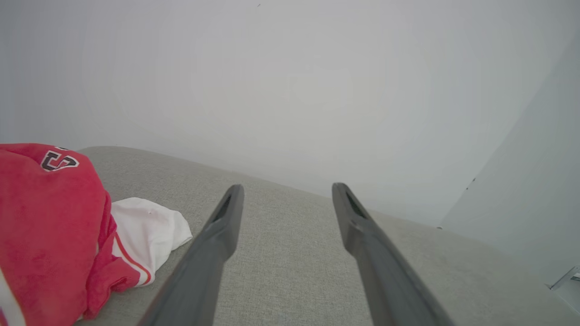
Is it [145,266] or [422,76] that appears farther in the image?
[422,76]

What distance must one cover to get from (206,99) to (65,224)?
423 millimetres

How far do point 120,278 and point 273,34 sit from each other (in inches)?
19.88

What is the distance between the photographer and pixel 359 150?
2.088ft

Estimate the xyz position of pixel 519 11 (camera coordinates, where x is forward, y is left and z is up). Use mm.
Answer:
(512, -578, 366)

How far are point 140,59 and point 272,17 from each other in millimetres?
315

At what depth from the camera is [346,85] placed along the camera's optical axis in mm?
557

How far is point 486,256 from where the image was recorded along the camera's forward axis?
434 millimetres

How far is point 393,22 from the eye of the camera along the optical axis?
0.51m

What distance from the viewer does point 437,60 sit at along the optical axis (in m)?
0.55

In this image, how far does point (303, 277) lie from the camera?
272 millimetres

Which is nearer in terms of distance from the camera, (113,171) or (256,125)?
(113,171)

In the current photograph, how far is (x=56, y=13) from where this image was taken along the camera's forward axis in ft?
1.46

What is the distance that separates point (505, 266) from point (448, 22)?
55.4 cm

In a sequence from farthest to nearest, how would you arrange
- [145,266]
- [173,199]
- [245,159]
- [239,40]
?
[245,159]
[239,40]
[173,199]
[145,266]

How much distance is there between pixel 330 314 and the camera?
0.24 metres

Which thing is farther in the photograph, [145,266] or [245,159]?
[245,159]

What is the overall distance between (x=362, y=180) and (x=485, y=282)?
37.0 centimetres

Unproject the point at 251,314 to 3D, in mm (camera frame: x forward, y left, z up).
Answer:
(221, 37, -159)

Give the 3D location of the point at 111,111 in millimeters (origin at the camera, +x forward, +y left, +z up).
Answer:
(544, 443, 115)

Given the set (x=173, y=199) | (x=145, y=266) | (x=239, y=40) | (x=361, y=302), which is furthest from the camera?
(x=239, y=40)

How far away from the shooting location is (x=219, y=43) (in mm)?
497

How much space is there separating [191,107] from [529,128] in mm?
1002
